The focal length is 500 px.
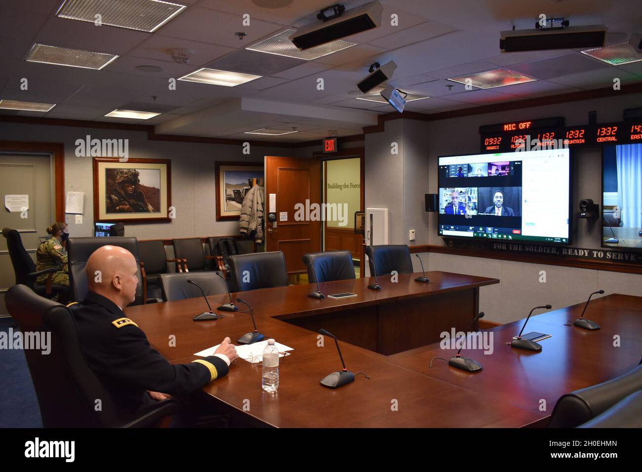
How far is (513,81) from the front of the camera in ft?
15.9

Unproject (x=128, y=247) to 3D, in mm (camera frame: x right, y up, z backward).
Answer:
(-1603, -93, -4152)

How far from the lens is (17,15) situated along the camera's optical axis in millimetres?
3070

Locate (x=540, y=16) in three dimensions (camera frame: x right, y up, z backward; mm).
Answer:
(1391, 1391, -3156)

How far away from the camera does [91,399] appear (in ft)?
5.91

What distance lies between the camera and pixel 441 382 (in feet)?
6.72

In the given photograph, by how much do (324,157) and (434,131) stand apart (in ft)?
7.77

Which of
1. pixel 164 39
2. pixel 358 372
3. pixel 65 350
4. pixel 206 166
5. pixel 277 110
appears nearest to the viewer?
pixel 65 350

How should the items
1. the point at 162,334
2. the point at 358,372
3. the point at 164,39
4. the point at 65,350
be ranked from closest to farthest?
the point at 65,350 < the point at 358,372 < the point at 162,334 < the point at 164,39

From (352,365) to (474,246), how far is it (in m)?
4.37

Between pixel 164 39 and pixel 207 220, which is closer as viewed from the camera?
pixel 164 39

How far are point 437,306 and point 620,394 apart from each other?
3136 millimetres

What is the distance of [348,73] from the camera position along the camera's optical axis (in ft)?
14.8

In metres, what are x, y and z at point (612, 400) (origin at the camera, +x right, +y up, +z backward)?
(0.66, -0.37, -1.12)

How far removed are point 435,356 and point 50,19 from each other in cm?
308

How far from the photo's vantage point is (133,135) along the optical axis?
7.50 metres

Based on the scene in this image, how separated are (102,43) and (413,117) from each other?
4.03 metres

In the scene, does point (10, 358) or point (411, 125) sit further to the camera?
point (411, 125)

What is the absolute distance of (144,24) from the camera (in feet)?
10.8

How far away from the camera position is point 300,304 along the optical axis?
348 cm

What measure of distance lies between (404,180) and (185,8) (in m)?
3.97

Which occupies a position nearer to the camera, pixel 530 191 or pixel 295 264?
pixel 530 191

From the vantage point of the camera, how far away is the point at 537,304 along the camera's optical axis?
564cm
